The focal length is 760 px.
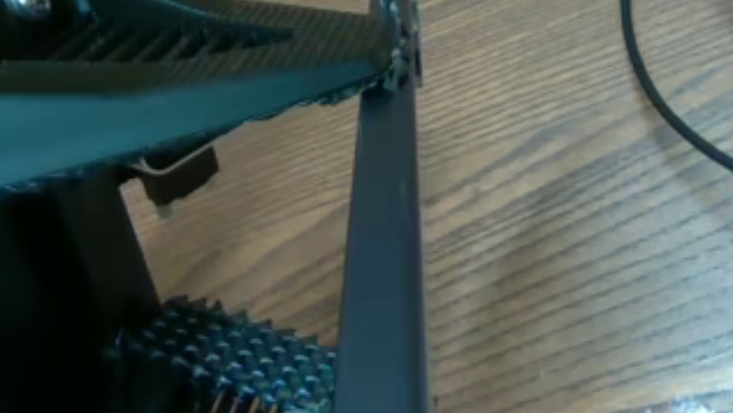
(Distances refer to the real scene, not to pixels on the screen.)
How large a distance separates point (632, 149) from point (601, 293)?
0.215ft

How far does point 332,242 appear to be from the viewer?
37.3 cm

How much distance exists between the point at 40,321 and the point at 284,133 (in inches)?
10.30

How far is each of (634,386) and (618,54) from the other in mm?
151

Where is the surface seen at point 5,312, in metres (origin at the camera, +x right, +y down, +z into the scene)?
(-0.066, 0.019, 0.149)

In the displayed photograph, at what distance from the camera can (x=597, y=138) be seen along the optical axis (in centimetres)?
32.7

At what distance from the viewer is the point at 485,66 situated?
368mm

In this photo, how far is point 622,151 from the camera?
1.048ft

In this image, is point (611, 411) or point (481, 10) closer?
point (611, 411)

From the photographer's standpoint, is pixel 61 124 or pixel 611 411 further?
pixel 611 411

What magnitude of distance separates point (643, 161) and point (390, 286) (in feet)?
0.83

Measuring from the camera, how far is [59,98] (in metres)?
0.10

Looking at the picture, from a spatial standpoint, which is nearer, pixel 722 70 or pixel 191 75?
pixel 191 75

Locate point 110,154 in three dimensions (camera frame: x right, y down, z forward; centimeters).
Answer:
(-3.4, -0.7, 10.7)

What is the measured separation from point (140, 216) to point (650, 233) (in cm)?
27.8

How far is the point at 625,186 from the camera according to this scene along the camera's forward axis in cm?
31.3

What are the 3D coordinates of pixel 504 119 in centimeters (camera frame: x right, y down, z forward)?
(6.6, -4.1, 35.3)

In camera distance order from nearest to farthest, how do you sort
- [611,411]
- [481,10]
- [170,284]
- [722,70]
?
[611,411] → [722,70] → [481,10] → [170,284]

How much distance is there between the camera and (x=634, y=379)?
285mm

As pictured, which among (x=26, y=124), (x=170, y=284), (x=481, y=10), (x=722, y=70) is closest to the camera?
(x=26, y=124)

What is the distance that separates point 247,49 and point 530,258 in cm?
23.3

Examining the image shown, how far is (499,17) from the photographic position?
14.75 inches

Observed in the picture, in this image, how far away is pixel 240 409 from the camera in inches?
6.67
